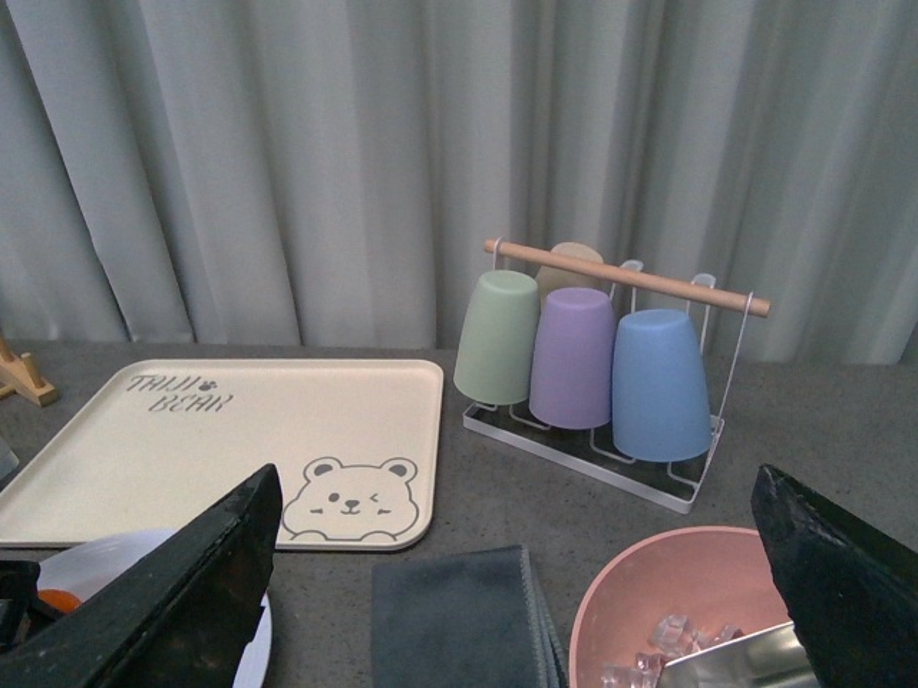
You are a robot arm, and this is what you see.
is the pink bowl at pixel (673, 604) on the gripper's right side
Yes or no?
Yes
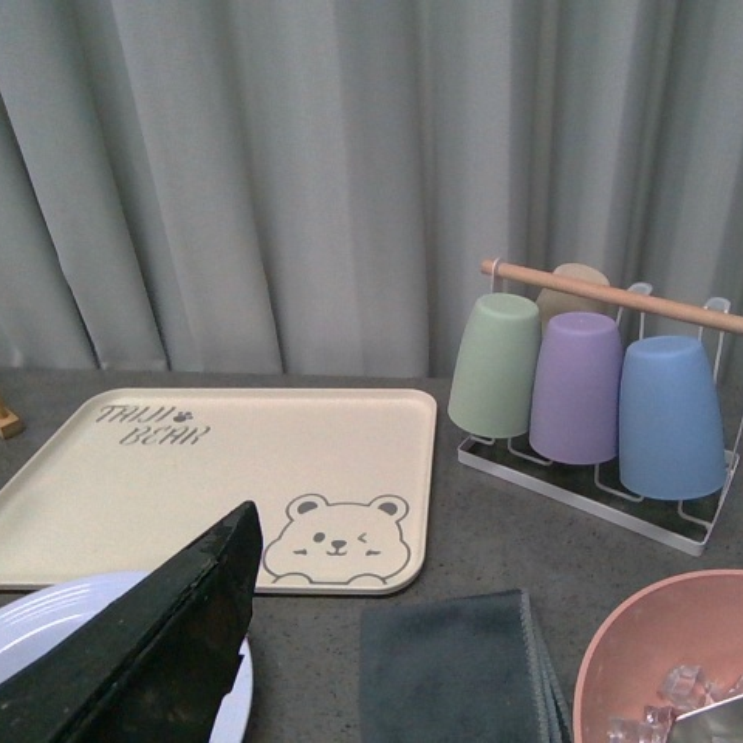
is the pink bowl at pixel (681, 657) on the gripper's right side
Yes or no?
Yes
